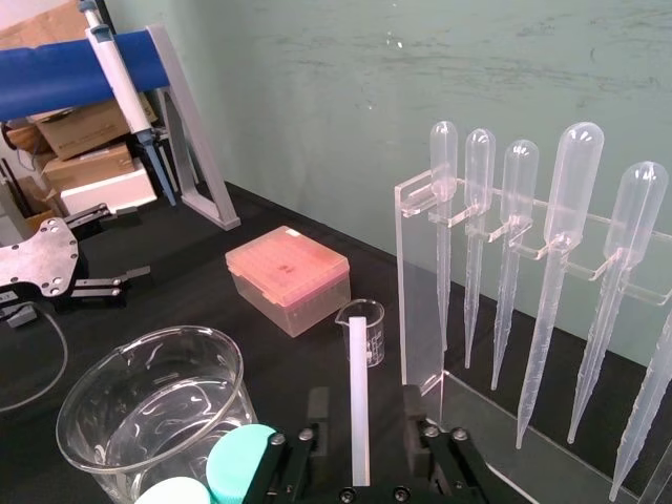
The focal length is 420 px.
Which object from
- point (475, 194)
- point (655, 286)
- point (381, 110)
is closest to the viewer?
point (655, 286)

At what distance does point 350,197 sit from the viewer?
0.97m

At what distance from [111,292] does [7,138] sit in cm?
198.1

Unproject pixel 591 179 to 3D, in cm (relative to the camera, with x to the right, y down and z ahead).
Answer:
(9.4, -3.0, 15.4)

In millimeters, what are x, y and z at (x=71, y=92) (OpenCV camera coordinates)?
(-311, -193, 475)

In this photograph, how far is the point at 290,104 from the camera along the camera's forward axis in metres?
0.98

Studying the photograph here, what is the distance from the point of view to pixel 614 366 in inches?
13.06

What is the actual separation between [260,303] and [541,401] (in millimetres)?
270

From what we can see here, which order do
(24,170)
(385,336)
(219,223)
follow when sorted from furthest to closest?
(24,170) > (219,223) > (385,336)

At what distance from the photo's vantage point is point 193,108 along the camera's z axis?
0.56 m

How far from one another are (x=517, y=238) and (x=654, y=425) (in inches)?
8.36

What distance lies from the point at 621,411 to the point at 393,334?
186mm

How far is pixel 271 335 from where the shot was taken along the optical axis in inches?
16.36

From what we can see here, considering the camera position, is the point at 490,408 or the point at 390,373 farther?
the point at 390,373

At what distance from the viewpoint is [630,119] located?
0.48m

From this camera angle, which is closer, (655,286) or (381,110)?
(655,286)

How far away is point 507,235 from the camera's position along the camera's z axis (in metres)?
0.20

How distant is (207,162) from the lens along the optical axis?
57.3cm

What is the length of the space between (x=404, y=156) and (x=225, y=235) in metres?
0.38

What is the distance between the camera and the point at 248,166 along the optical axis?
51.09 inches

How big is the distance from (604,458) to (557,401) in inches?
1.91

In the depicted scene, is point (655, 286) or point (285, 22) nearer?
point (655, 286)

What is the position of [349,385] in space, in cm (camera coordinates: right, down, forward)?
(0.8, 10.8, 35.0)
